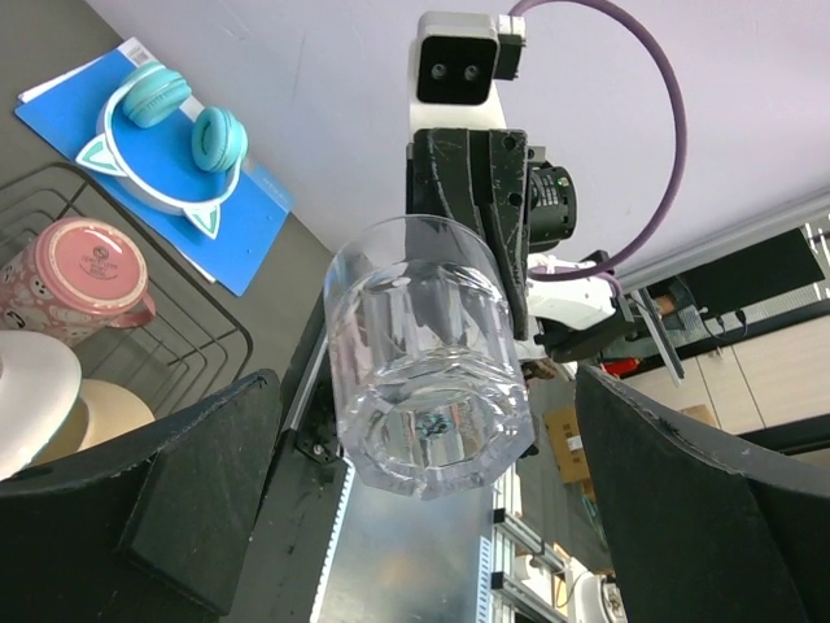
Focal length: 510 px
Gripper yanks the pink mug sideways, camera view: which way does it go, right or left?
right
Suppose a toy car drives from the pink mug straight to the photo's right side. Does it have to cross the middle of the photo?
yes
